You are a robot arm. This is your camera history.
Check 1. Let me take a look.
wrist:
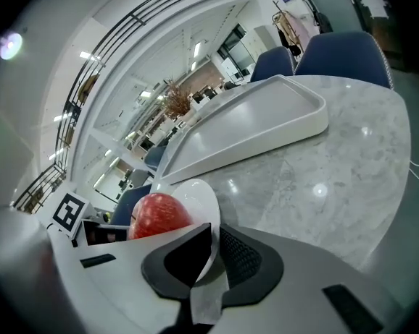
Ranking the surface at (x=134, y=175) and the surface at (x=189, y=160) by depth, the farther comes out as the surface at (x=134, y=175).
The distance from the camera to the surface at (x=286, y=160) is 11.7 cm.
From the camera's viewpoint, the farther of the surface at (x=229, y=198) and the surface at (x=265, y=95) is the surface at (x=265, y=95).
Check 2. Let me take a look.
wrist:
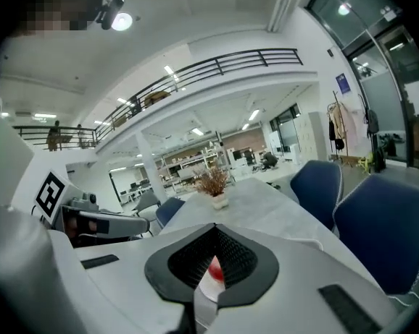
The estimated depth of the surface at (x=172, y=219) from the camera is 62.5 cm.
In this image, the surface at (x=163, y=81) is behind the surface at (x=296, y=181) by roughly 205.5 cm.
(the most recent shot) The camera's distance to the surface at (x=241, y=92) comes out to 234.7 cm.
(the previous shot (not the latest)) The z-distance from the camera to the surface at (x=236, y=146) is 14.5 cm.
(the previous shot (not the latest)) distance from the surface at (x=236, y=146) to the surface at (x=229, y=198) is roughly 7.3 cm
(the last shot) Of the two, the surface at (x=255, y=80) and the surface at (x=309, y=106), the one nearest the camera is the surface at (x=255, y=80).
